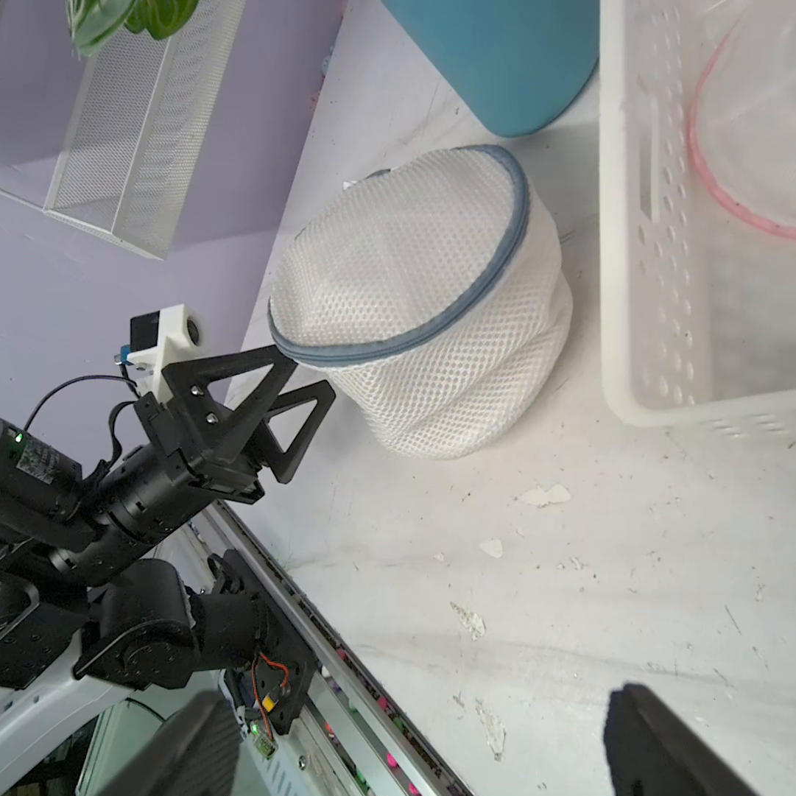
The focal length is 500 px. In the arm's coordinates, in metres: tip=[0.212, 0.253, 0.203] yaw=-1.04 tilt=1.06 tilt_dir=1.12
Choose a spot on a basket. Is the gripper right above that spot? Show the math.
Basket: pixel (759, 336)
Spot straight below the gripper: (719, 667)
Error right in the picture ≈ 0.044 m
Error up in the picture ≈ 0.135 m
Picture right, in the arm's axes = (cos(yaw), sin(yaw)) = (cos(-1.04), sin(-1.04)) = (0.506, -0.862)
Picture up, in the arm's axes = (-sin(yaw), cos(yaw)) = (0.862, 0.506)
Move = error right × picture right + error up × picture up = 0.044 × (0.506, -0.862) + 0.135 × (0.862, 0.506) = (0.139, 0.030) m
New position = tip + move = (0.212, 0.253) + (0.139, 0.030) = (0.351, 0.283) m
Distance to move = √(0.139² + 0.030²) = 0.142 m
Lined up (within 0.02 m)? 0.142 ≥ 0.02, so no
